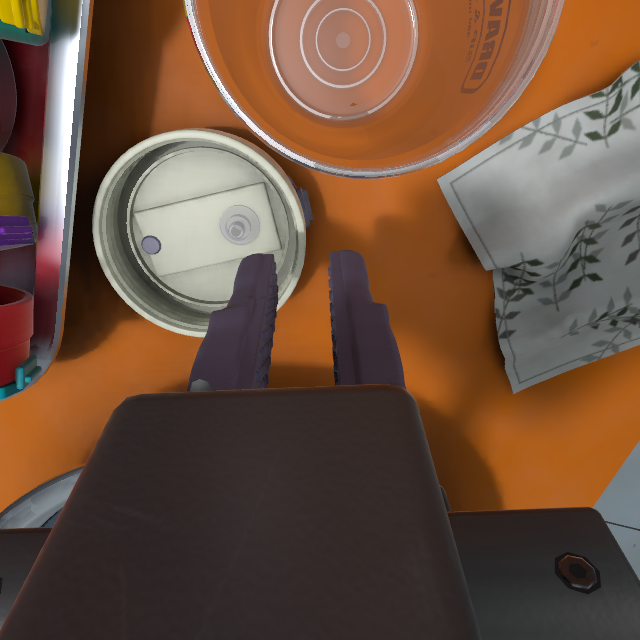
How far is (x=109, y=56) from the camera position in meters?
0.196

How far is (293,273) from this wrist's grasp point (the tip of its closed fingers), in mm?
36

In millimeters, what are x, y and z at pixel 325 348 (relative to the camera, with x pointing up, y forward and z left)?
(-14, 251, -3)

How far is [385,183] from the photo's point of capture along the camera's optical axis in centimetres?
21.8

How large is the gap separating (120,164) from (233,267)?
0.062 meters

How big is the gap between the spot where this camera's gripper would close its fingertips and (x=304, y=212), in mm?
55

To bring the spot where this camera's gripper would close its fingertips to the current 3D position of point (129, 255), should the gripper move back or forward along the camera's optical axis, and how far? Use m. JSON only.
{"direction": "forward", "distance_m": 0.050}

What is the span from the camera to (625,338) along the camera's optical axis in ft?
0.816

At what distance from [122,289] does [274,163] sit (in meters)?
0.081

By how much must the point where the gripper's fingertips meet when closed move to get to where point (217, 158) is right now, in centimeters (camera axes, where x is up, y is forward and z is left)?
(5.1, 3.5, 3.6)

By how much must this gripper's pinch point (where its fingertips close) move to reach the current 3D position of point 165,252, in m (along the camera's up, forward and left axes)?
(0.014, 0.049, 0.062)

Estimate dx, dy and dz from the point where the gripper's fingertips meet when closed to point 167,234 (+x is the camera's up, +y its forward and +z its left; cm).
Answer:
(2.1, 4.5, 6.0)

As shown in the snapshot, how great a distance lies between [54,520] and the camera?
243 millimetres

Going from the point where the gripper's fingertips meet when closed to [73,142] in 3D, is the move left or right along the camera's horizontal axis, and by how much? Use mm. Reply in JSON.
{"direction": "left", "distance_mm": 78}

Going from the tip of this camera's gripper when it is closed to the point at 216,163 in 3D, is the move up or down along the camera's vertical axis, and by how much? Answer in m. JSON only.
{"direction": "up", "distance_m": 0.049}

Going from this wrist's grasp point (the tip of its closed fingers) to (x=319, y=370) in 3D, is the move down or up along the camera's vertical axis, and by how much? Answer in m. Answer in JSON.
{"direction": "down", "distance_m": 0.042}

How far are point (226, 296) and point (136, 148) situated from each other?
2.90 inches

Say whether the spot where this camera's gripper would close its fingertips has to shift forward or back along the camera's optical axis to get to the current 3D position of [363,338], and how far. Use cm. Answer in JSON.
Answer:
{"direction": "back", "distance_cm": 5.3}

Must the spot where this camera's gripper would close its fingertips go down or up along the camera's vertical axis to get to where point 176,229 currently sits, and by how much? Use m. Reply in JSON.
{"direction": "up", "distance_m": 0.023}

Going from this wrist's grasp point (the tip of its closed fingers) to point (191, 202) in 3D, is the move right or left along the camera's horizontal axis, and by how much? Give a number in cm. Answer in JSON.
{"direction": "left", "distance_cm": 4.8}
